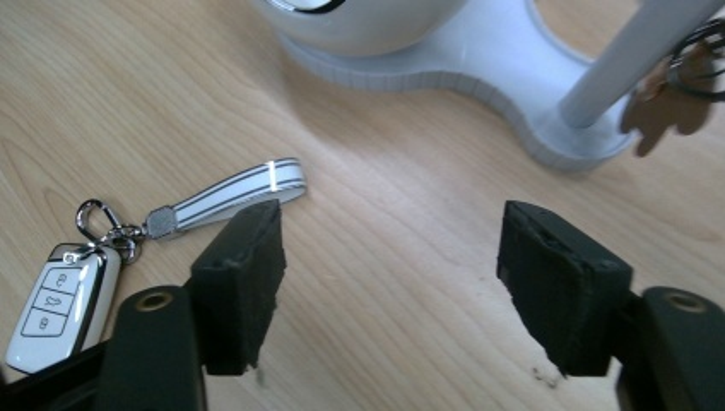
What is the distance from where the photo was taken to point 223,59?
0.232m

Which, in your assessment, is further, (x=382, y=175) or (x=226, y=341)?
(x=382, y=175)

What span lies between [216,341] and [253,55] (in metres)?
0.205

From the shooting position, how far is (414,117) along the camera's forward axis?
212 millimetres

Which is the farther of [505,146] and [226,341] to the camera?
[505,146]

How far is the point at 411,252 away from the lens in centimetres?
19.2

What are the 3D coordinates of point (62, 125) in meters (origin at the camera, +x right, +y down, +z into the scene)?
(-0.187, -0.049, 0.230)

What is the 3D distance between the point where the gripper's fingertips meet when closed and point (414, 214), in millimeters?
87

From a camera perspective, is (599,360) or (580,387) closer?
(599,360)

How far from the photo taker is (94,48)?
24.3 centimetres

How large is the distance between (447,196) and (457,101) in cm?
5.6

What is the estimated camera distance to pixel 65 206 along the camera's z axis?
0.216 m

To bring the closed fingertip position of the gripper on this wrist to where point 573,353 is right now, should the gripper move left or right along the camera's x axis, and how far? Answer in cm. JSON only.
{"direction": "right", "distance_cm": 3.2}

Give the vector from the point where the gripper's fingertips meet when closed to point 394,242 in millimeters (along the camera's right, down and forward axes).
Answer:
(8, 13, 82)

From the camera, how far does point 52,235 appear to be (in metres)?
0.211

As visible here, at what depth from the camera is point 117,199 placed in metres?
0.214

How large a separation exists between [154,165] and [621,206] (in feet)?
0.846

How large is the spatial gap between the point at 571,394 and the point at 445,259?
3.27 inches

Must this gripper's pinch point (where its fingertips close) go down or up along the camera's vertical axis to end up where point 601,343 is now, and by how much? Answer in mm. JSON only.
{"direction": "down", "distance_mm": 19}

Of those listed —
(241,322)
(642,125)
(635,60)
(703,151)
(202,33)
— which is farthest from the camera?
(202,33)

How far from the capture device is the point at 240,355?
0.229 feet

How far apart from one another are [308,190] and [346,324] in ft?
0.241

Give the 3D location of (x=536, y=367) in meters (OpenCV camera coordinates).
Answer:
(0.082, 0.076, 0.174)

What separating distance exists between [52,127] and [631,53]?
31.0 cm

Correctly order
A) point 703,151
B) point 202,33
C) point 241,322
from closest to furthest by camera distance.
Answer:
1. point 241,322
2. point 703,151
3. point 202,33

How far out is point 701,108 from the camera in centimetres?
13.1

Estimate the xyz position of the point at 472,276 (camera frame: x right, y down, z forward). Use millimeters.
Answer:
(56, 36, 187)
